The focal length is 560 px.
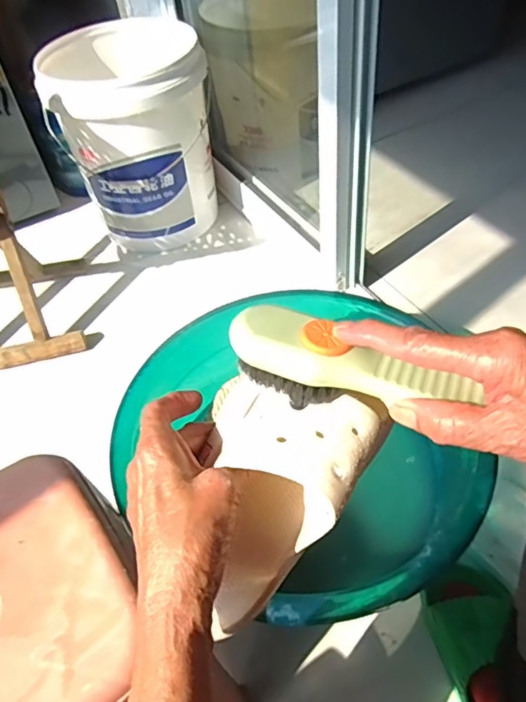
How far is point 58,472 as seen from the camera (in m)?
0.520

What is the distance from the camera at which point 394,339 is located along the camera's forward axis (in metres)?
0.271

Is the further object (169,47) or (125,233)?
(125,233)

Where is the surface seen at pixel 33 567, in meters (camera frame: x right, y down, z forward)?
(-0.188, 0.178, 0.456)

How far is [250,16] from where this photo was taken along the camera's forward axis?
116.6 cm

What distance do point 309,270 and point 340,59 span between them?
37.7 centimetres

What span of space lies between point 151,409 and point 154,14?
1.092 metres

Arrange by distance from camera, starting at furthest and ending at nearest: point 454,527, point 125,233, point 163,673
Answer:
point 125,233 > point 454,527 > point 163,673

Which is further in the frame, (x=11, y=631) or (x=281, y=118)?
(x=281, y=118)

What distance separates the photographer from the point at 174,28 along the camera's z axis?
1.094 metres

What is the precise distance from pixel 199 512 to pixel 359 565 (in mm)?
455

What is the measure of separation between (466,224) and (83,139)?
775mm

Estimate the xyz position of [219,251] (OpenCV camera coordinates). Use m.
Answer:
(-0.095, -0.214, 1.201)

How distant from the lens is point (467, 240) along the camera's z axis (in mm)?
1131

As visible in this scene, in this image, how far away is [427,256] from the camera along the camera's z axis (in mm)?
1117

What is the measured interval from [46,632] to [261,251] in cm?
86.8

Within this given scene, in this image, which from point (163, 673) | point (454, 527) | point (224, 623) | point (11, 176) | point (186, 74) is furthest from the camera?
point (11, 176)

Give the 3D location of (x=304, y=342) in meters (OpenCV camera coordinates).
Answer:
(0.022, -0.005, 0.291)

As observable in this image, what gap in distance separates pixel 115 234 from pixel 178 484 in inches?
40.08

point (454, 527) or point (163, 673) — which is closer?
point (163, 673)

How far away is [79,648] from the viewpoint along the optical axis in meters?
0.416

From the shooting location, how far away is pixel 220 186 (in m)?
1.289

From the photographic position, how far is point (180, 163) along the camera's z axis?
3.572ft
